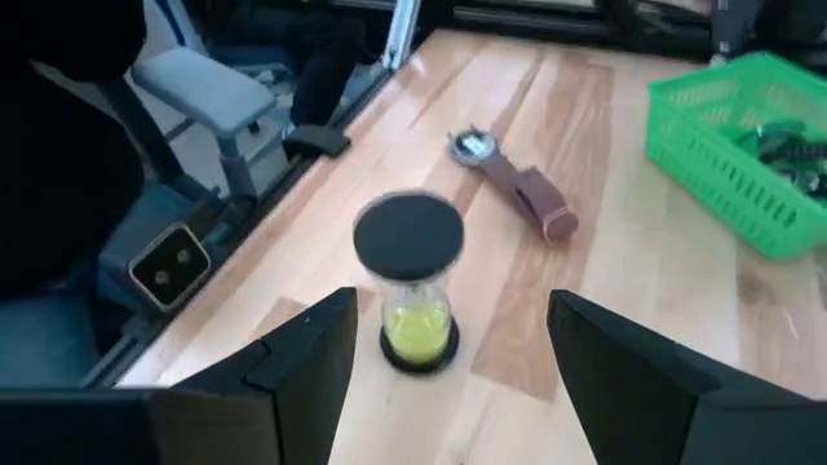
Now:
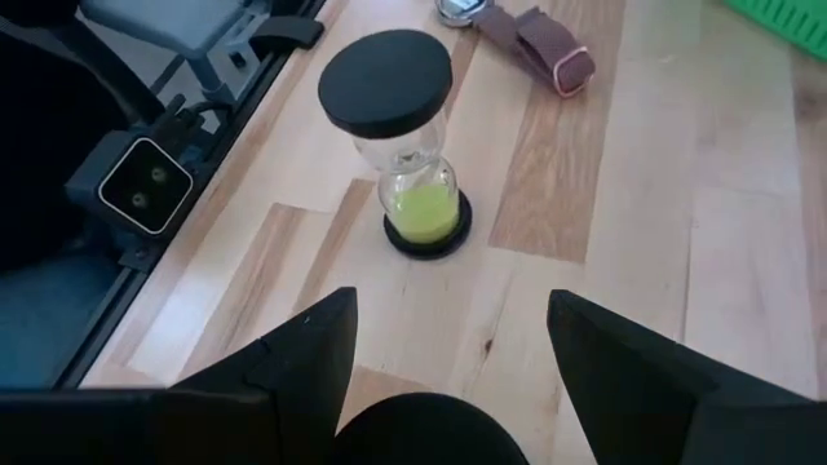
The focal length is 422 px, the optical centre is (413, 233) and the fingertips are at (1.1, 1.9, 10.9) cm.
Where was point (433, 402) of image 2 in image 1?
out of view
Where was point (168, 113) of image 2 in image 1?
[203, 200]
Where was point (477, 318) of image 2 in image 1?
[454, 438]
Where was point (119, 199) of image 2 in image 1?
[144, 275]
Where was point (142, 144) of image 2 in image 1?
[179, 230]
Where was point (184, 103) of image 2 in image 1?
[218, 194]
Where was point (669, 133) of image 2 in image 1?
[635, 294]
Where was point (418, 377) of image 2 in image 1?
out of view
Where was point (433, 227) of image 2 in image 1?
[424, 350]
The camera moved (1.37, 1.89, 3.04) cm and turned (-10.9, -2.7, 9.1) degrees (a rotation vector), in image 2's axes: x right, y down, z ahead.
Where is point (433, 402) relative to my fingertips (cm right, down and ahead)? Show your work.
In image 1: out of view, so can't triangulate
Depth ≈ 8.7 cm
Right of the camera = (x - centre x) · depth / focal length = (433 - 413) · 8.7 / 422 = 0.4 cm
Down from the camera = (y - centre y) · depth / focal length = (402 - 233) · 8.7 / 422 = 3.5 cm
Offset = (right, down, depth) - fingertips = (0.4, 3.5, 8.7) - (1.1, 1.9, 10.9) = (-0.7, 1.6, -2.2) cm
If I closed now, would that point be between the fingertips? maybe
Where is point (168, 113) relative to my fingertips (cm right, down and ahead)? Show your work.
In image 1: (203, 200)
Lens distortion: small
Without the rotation = (203, 200) rotated by (10.9, 2.7, -9.1) degrees = (213, 152)
Shift in x = 213 - 168 = 45 px
Pixels from centre = 213 - 413 = -200 px
Depth = (focal length · move right - pixels from centre · move ahead) / shift = (422 · 1.37 - (-200) · 3.04) / 45 = (578.14 - (-608)) / 45 = 1186.14 / 45 = 26.4 cm
Right of the camera ≈ -15.5 cm
Down from the camera ≈ -7.6 cm
Offset = (right, down, depth) - fingertips = (-15.5, -7.6, 26.4) - (1.1, 1.9, 10.9) = (-16.6, -9.5, 15.5) cm
If I closed now, would that point be between the fingertips? no
